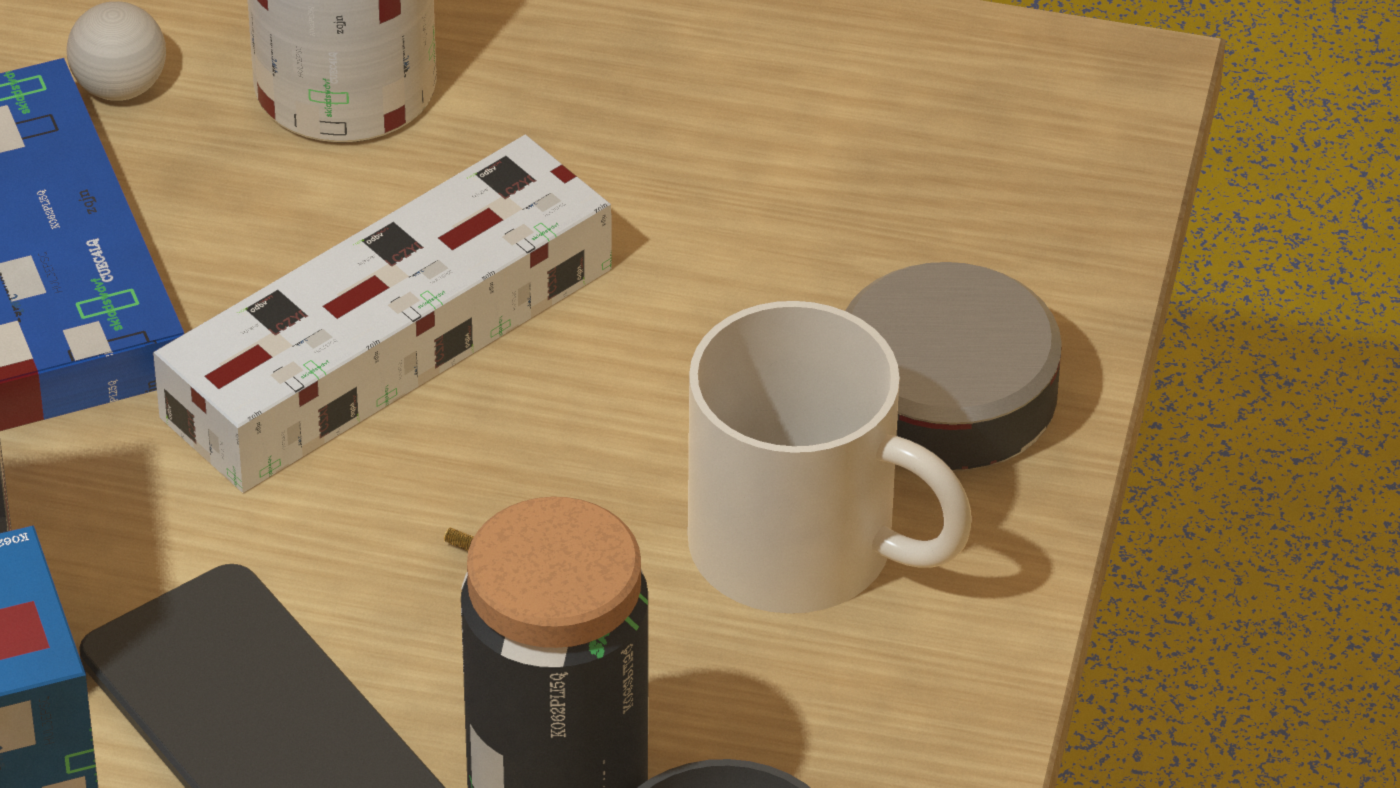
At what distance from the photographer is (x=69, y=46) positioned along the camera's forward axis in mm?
2154

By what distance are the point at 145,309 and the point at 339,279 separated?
0.247 feet

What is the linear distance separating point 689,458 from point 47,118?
325mm

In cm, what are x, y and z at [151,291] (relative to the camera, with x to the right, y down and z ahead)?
(-21.0, -3.9, 206.0)

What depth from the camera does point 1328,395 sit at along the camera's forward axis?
2903 mm

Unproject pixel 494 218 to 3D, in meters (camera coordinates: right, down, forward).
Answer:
(-0.079, -0.068, 2.074)

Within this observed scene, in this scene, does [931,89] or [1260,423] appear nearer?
[931,89]

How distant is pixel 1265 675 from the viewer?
2.77m

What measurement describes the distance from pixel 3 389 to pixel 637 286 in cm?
25.2

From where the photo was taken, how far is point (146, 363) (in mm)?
2048

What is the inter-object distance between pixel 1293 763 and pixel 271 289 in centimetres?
85.3

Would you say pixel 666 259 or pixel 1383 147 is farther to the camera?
pixel 1383 147

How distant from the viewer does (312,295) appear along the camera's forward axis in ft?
6.71

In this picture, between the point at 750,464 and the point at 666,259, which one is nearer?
the point at 750,464

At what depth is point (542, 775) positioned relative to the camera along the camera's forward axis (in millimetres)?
1865

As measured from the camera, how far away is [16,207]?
209.1cm

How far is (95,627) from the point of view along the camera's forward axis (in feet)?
6.49
